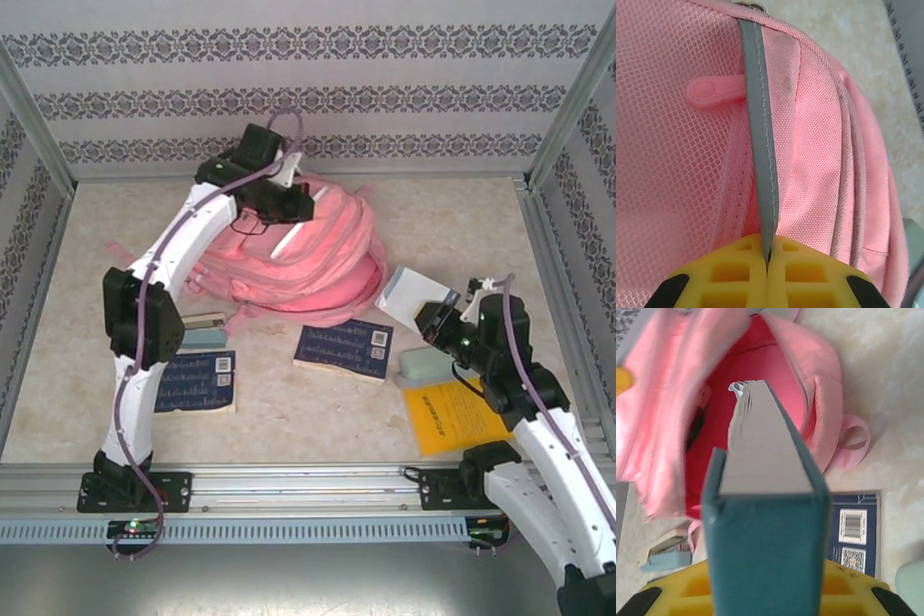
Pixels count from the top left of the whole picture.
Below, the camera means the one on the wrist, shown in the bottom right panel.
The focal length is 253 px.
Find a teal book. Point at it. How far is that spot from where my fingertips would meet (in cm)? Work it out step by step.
Where the fingertips would meet: at (768, 560), depth ≈ 9.3 cm
Teal book: at (766, 500), depth ≈ 4.1 cm
Forward = object depth - fingertip depth = 4.1 - 9.3 = -5.2 cm
Right of the fingertips ≈ -0.1 cm
Down from the fingertips ≈ -2.9 cm
Total distance = sqrt(forward^2 + right^2 + down^2) = sqrt((-5.2)^2 + (-0.1)^2 + (-2.9)^2) = 6.0 cm
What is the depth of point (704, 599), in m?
0.059
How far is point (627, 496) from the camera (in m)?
0.842
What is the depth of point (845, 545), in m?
0.256
